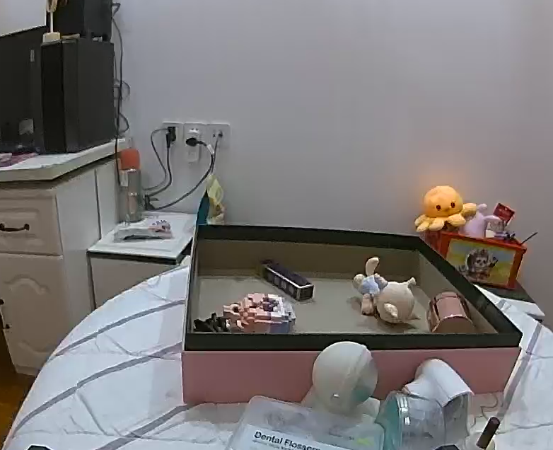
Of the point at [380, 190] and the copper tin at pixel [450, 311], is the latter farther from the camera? No.
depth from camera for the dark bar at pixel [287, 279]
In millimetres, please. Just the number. 466
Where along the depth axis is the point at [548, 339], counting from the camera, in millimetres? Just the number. 427
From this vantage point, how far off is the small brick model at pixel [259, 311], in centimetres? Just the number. 37.4
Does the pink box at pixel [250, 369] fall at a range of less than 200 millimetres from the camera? No.
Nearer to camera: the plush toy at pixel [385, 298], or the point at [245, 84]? plush toy at pixel [385, 298]
